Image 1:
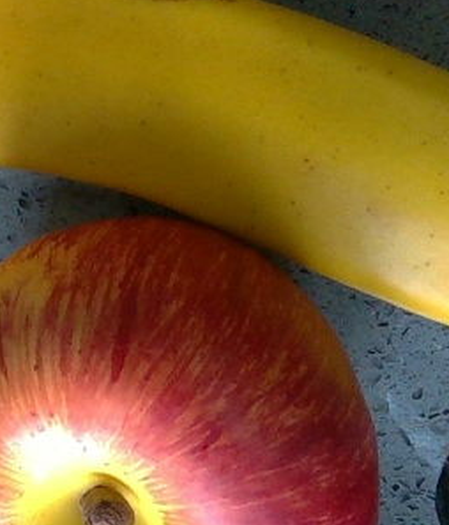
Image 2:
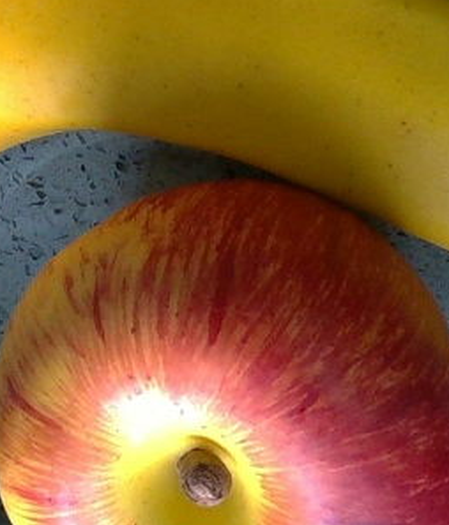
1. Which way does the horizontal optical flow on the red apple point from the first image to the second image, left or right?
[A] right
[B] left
A
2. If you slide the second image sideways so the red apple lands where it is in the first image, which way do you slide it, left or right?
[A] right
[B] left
B
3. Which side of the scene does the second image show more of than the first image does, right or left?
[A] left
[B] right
A
